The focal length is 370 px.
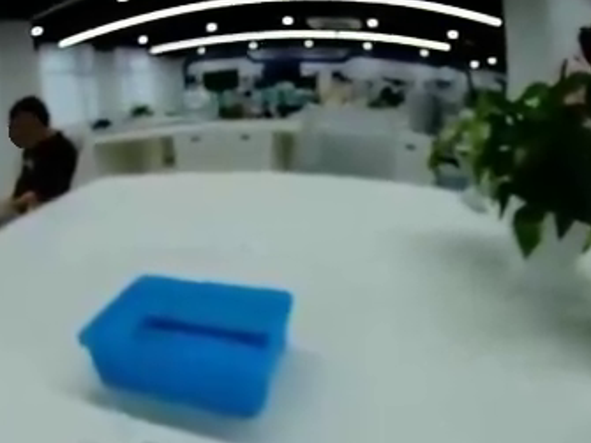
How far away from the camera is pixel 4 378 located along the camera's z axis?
27.0 cm

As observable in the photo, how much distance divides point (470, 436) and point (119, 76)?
570.5 cm

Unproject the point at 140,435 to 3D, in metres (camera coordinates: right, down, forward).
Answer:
(-0.117, 0.164, 0.235)

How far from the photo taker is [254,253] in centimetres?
56.5

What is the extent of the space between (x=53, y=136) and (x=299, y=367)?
6.194 ft

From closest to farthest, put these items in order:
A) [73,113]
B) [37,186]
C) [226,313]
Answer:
[226,313], [37,186], [73,113]

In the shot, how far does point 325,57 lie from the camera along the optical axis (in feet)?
16.041

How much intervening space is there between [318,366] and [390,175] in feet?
4.075

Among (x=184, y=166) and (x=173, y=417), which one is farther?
(x=184, y=166)

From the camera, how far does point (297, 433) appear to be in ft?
0.832

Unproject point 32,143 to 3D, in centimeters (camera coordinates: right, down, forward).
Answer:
(-127.8, -47.6, 153.9)

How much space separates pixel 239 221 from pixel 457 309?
42.5cm

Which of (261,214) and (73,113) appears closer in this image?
(261,214)

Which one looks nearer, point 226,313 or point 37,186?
point 226,313

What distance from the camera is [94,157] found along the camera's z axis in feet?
9.536

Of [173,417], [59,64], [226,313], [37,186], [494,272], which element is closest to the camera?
[173,417]

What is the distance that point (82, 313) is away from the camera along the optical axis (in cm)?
39.5

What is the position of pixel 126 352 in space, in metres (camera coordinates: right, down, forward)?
(-0.137, 0.105, 0.268)

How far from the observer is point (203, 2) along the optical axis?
12.557 ft

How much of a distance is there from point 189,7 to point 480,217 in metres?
4.274

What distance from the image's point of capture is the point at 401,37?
4623 mm

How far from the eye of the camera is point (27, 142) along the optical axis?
1.512 meters

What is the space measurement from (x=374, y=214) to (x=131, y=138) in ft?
9.258
